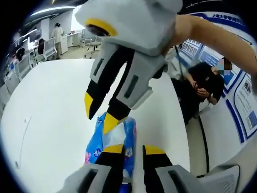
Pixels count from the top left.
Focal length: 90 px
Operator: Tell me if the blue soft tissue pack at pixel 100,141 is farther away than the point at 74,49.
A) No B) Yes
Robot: A
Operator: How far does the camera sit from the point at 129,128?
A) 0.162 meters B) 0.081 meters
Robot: A
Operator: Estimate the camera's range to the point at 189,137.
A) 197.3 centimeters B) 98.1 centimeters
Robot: B
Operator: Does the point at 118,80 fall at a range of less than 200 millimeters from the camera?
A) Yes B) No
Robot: B
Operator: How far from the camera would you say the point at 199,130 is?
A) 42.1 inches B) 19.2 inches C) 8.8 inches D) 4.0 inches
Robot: A
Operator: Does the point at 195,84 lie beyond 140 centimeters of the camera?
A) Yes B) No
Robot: B
